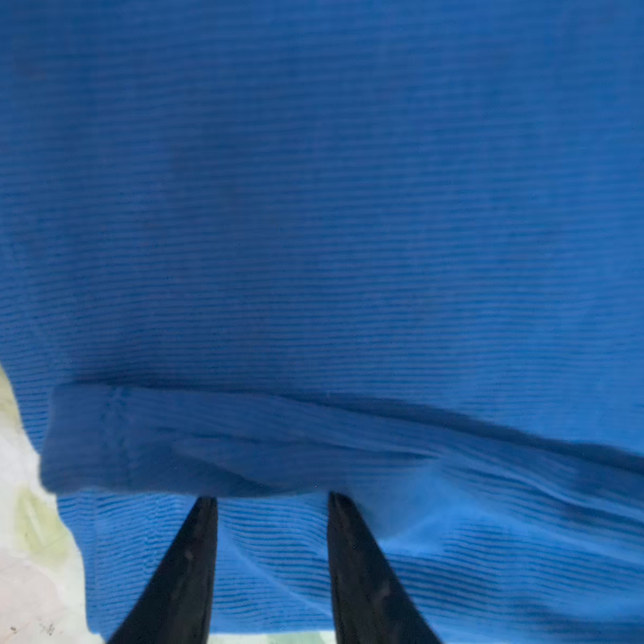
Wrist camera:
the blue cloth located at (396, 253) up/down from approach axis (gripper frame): Up 65 mm
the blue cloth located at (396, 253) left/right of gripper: Right
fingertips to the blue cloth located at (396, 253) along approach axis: 8 mm
